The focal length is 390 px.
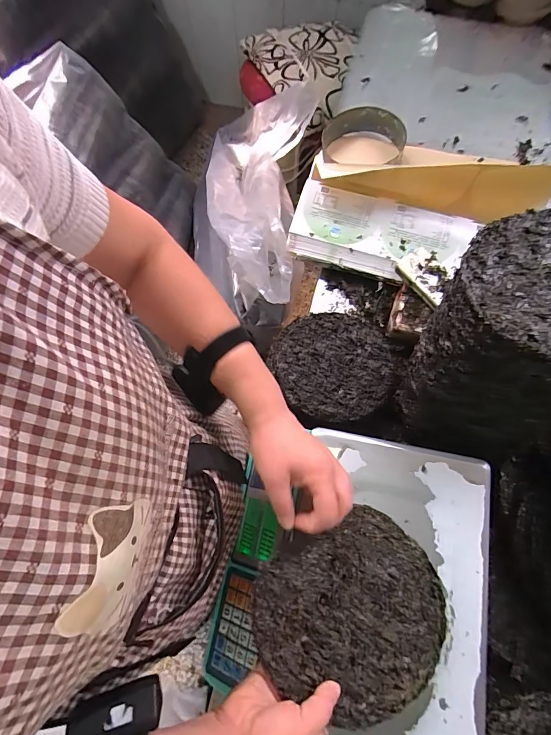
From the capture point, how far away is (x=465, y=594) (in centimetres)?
44.7

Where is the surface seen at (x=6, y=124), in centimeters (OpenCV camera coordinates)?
(-14.7, -13.2, 21.2)

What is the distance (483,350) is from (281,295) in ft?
1.492

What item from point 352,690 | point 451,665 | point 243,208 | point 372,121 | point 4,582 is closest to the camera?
point 4,582

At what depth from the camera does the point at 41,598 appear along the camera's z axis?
16.8 centimetres

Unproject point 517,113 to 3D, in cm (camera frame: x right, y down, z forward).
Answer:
(56.1, -58.9, 90.4)

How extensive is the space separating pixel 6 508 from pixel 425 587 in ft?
1.413

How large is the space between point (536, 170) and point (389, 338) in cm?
41.9

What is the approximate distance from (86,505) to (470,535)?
0.446 meters

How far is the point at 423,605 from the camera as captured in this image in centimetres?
42.4

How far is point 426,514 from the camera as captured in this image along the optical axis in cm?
47.7

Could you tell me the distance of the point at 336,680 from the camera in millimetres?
387

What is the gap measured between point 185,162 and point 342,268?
1.210 metres

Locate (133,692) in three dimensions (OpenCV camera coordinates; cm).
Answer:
(-11.5, 26.4, 31.7)

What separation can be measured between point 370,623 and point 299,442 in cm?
20.6

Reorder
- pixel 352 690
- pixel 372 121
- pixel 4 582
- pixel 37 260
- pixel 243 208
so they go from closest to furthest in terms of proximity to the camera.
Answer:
1. pixel 4 582
2. pixel 37 260
3. pixel 352 690
4. pixel 372 121
5. pixel 243 208

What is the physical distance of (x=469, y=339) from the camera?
17.08 inches

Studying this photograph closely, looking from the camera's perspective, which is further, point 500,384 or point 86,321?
point 500,384

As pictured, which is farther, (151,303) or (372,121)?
(372,121)

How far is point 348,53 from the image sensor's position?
3.592 feet

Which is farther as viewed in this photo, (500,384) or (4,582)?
(500,384)

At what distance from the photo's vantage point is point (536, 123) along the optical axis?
0.892 m

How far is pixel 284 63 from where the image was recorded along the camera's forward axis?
1085mm
